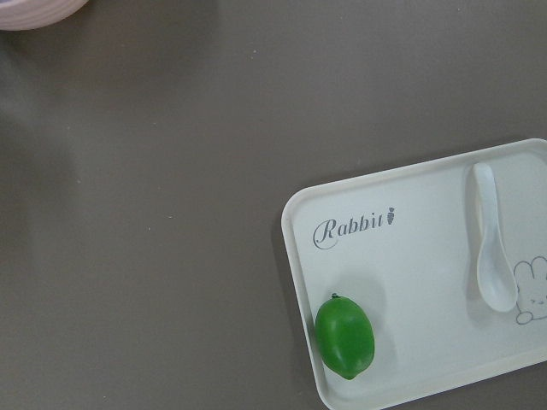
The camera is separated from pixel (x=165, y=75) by 15.3 inches.
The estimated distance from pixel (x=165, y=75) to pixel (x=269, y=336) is 10.8 inches.
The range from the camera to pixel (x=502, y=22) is 16.9 inches.
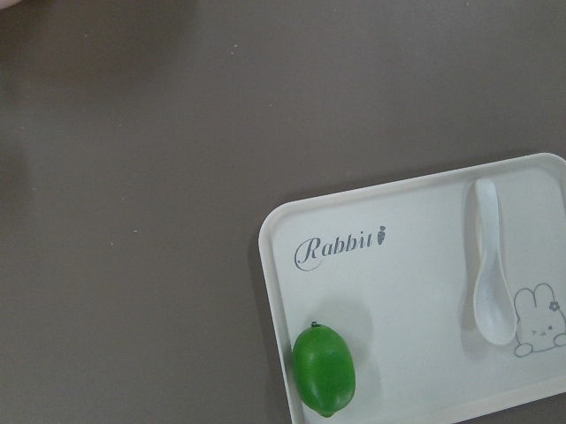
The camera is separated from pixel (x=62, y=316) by 13.7 inches.
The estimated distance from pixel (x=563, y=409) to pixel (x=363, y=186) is 11.5 inches.
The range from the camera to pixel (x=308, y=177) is 14.7 inches.
